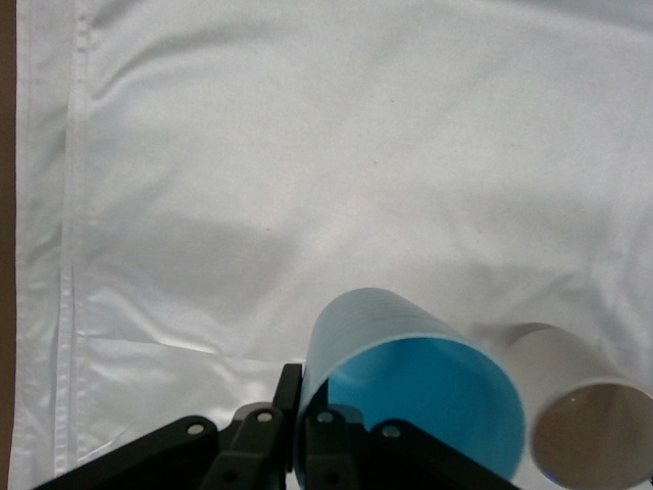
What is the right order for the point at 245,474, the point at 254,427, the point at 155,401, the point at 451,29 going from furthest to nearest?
the point at 155,401, the point at 451,29, the point at 254,427, the point at 245,474

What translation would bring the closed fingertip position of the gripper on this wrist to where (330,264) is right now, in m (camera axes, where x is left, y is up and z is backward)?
(-0.011, 0.049, -0.171)

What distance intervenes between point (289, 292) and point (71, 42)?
25.4 centimetres

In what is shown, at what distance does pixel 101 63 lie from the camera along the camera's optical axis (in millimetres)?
298

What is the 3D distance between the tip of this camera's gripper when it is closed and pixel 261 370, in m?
0.209

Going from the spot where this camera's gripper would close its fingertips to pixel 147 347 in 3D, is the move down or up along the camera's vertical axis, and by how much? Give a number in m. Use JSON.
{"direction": "down", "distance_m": 0.027}

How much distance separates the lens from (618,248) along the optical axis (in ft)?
1.076

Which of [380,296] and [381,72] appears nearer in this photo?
[380,296]

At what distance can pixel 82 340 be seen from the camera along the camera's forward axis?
1.167ft

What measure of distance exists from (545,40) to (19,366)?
52.5 centimetres

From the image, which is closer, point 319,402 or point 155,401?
point 319,402

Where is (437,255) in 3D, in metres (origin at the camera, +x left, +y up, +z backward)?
(-0.090, -0.005, -0.332)

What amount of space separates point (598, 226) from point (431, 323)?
248 mm

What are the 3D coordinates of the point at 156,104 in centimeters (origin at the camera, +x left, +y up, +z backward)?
(13.4, 11.2, -30.5)

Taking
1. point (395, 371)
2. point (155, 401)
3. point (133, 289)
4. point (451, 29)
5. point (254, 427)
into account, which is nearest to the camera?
point (254, 427)

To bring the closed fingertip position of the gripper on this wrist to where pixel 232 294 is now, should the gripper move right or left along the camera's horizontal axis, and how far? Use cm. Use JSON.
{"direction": "left", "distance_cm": 7.4}

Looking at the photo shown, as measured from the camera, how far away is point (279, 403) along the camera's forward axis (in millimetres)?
130

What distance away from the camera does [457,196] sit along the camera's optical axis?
319 millimetres

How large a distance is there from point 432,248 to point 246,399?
0.720 ft

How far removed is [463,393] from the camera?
17.0 centimetres

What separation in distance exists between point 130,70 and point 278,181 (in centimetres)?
13.9

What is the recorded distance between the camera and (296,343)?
354 millimetres

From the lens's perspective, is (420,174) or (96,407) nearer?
(420,174)

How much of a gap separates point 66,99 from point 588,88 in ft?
1.316

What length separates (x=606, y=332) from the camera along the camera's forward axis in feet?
1.137

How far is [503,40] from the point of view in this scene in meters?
0.290

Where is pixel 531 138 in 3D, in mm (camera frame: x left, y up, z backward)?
(-157, 87, -307)
